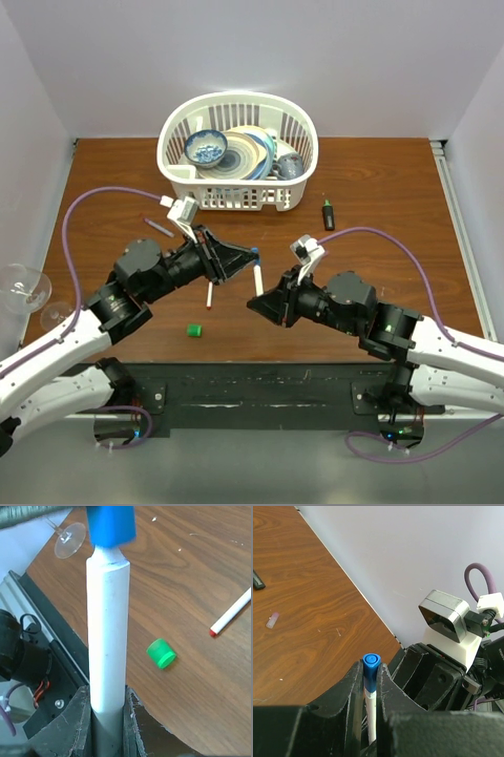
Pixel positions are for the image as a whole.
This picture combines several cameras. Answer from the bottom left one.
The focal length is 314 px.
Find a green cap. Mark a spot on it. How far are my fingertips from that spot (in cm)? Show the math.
Where the fingertips would meet: pixel (107, 693), depth: about 14.9 cm
Green cap: pixel (161, 653), depth: about 38.0 cm
Forward = object depth - fingertip depth = 38.0 - 14.9 = 23.1 cm
Right of the fingertips: about 6.3 cm
Down from the fingertips: about -2.1 cm
Straight-line distance = sqrt(forward^2 + right^2 + down^2) = sqrt(23.1^2 + 6.3^2 + (-2.1)^2) = 24.0 cm
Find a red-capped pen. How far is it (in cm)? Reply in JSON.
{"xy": [248, 597], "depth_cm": 34.7}
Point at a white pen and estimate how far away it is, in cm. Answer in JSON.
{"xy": [108, 635], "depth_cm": 9.6}
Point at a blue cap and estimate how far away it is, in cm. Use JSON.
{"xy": [111, 508], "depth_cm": 7.6}
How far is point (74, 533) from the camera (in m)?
0.605
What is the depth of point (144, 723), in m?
0.097
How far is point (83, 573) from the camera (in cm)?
54.9
